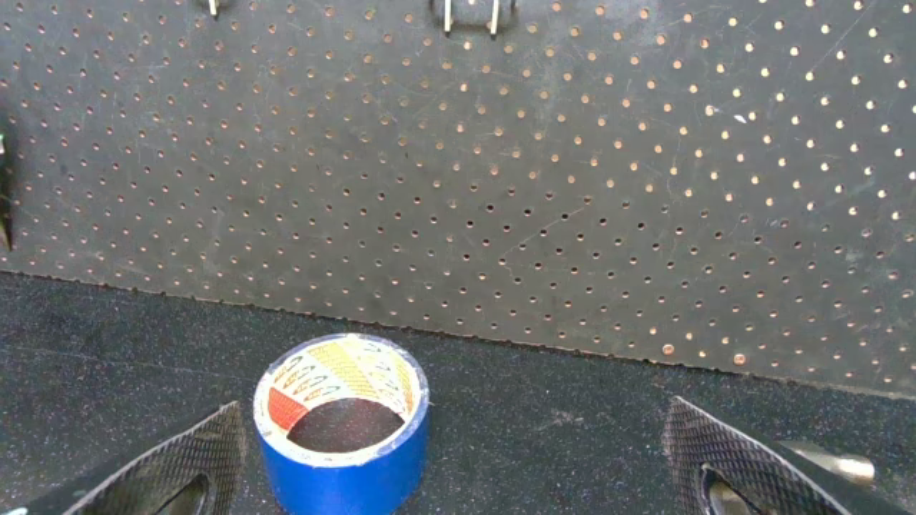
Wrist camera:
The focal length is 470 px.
A vertical line starts at the photo's centre and slides sideways. To reach a side edge without ever crossing the pegboard at (608, 180), which way should it slide, left or right? Format: JSON
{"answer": "left"}
The pegboard at (608, 180) would linger in the frame longest under a pan in which direction, right or left? Format: JSON
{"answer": "right"}
Is nudging the tape roll to the left in the camera frame the way to close the gap between it and the gripper? Format: JSON
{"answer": "no"}
